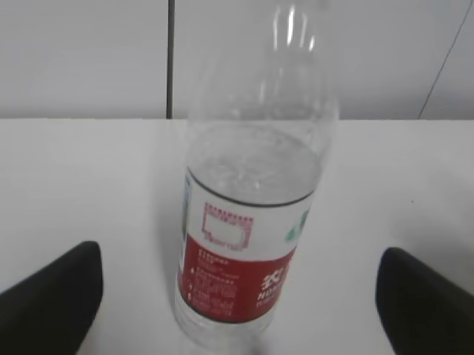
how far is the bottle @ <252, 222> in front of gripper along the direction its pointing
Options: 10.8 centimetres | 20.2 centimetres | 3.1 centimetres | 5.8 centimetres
3.1 centimetres
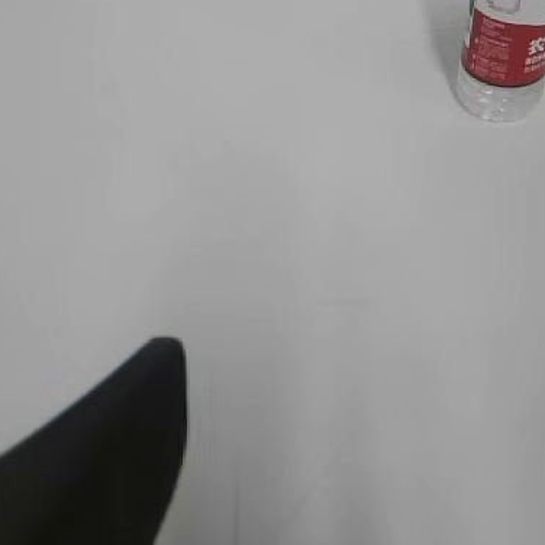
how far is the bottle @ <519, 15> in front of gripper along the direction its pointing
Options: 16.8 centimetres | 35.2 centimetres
35.2 centimetres
